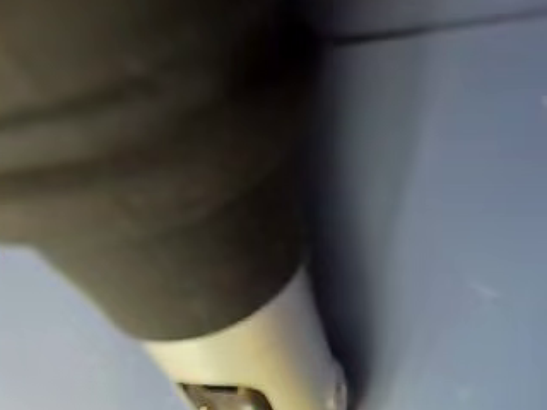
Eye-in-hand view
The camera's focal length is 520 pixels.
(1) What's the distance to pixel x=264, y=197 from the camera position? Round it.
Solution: ~7 centimeters
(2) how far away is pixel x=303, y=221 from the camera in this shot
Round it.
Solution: ~9 centimeters
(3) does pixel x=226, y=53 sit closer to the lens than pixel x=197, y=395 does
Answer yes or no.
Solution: yes
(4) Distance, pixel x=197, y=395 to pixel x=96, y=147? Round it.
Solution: ~5 centimeters
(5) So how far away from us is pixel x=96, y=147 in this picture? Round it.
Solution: ~6 centimeters
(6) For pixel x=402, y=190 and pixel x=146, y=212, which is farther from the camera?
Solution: pixel x=402, y=190
